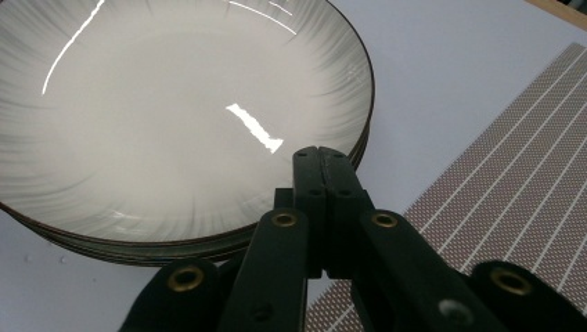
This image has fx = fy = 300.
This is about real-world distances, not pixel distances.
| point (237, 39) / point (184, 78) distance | 4.4 centimeters |
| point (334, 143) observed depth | 15.0 centimeters |
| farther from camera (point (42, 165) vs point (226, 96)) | point (226, 96) |
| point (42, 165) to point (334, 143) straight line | 13.0 centimeters |
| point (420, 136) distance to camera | 19.1 centimeters |
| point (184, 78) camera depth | 18.0 centimeters |
